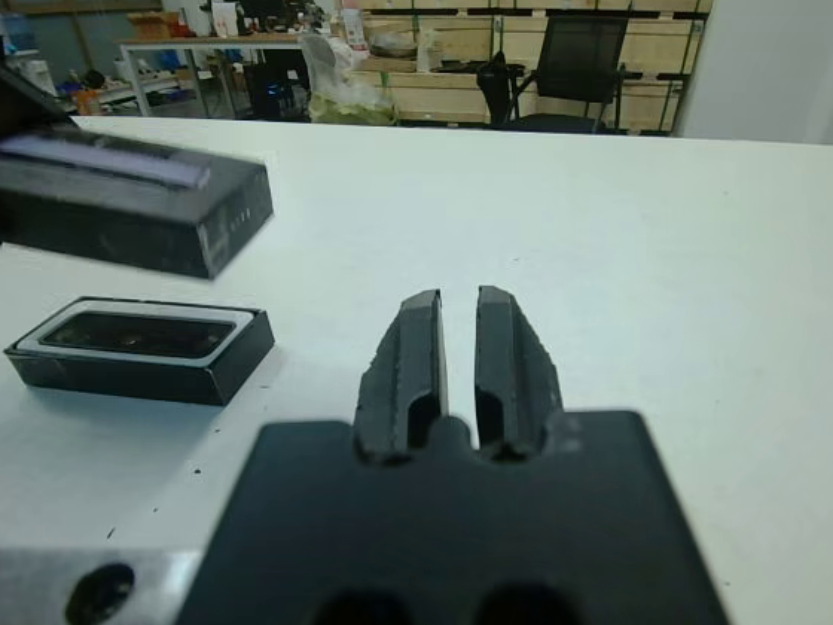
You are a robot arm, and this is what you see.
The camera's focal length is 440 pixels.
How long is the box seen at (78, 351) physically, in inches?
4.3 inches.
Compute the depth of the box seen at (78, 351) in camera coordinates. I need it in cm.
19.7 centimetres.
